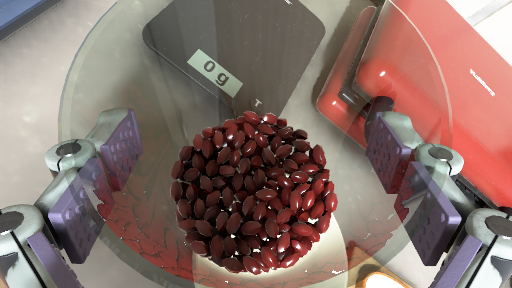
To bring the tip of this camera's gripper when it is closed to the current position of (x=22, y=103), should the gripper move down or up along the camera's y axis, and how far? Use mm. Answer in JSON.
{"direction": "up", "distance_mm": 29}

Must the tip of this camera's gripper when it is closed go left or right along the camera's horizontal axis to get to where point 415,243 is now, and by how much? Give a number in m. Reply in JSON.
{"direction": "right", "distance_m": 0.052}

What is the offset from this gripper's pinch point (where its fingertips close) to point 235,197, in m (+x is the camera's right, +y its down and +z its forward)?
(-0.012, 0.035, 0.047)

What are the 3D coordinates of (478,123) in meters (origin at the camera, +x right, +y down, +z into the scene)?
(0.249, -0.023, 0.360)

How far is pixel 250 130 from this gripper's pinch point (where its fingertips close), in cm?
6.0

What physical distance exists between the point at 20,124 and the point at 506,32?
0.68 m

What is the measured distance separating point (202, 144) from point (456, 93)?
0.31 m

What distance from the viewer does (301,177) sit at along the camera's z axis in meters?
0.19

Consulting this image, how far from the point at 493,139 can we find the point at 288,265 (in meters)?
0.33

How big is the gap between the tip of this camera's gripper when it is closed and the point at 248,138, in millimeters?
72

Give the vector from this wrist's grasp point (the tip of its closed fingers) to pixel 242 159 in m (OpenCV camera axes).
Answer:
(-0.008, 0.013, 0.055)

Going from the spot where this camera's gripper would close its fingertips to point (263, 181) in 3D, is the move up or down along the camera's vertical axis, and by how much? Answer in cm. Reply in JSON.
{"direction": "down", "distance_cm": 2.6}

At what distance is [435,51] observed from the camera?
1.219 feet

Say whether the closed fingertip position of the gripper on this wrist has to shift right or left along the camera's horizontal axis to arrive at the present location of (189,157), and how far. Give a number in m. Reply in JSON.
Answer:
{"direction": "left", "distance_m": 0.040}

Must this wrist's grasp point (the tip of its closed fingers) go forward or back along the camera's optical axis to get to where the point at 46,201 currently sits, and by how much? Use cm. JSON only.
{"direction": "back", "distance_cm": 4.8}

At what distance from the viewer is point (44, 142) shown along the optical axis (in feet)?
0.87

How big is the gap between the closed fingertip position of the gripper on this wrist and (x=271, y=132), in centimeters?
6.0

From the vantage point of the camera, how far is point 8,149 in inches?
9.90

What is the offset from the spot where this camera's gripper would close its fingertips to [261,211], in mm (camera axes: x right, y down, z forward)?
(3, 41, 38)

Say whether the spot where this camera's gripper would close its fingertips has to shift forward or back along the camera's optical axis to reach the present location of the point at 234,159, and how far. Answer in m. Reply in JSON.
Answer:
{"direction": "forward", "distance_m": 0.051}
